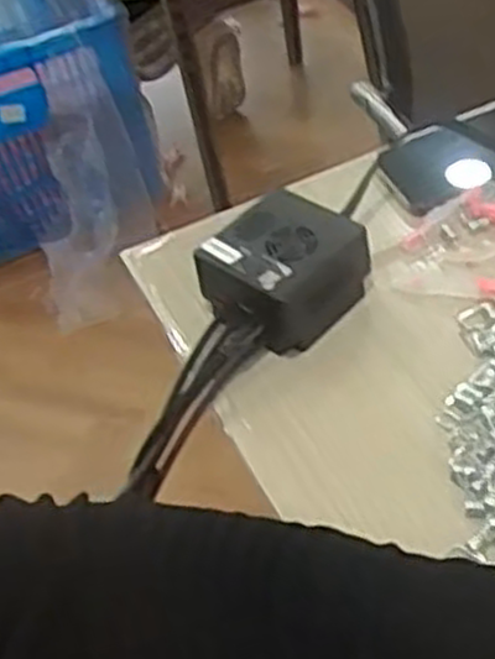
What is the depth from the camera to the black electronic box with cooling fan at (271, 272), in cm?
55.5
